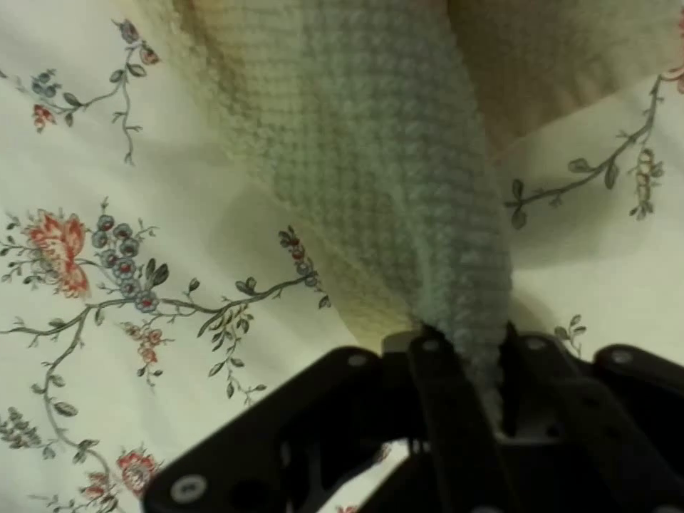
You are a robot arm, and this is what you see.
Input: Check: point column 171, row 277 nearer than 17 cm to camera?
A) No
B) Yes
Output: A)
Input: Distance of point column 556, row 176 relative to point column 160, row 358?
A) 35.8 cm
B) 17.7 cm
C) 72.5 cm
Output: B)
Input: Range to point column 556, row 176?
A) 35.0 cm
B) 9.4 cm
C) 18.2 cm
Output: C)
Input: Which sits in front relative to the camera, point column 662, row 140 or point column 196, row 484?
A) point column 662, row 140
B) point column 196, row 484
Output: B)
